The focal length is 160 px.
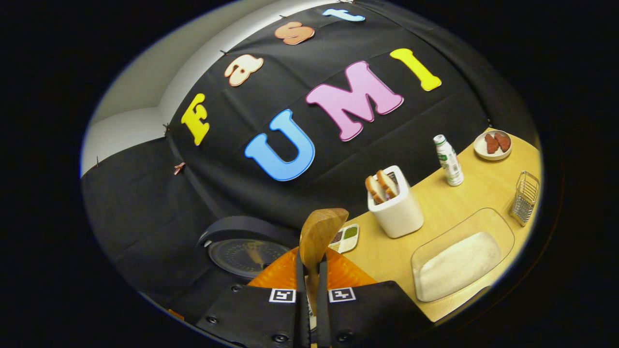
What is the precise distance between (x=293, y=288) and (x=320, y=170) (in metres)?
0.65

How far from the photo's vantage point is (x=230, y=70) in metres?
0.61

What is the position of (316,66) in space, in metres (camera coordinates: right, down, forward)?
(0.032, -0.581, 0.540)

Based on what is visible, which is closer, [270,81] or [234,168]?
[270,81]

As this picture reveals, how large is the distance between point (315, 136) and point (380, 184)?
0.39 metres

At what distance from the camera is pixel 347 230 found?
1.957 ft

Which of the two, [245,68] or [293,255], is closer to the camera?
[293,255]

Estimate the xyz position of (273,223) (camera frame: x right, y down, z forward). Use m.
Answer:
(-0.193, 0.274, 0.772)

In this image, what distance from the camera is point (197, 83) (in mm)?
667

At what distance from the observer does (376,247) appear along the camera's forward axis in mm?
421

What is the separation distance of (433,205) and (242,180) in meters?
0.86

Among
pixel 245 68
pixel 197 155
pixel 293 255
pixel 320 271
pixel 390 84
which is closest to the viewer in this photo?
pixel 320 271

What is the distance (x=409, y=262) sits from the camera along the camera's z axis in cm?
28.4

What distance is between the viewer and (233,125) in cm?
70.9

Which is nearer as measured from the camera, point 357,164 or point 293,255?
point 293,255

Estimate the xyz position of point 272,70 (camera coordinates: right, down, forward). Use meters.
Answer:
(-0.185, -0.609, 0.583)

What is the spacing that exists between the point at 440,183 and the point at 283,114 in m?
0.75

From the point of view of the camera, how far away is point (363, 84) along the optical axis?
529 mm

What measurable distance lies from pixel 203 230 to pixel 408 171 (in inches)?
45.17

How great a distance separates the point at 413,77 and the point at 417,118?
245 millimetres

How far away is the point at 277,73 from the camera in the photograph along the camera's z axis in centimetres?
58.6

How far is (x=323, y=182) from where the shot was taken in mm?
722

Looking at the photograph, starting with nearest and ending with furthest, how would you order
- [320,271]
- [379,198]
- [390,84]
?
[320,271] → [379,198] → [390,84]
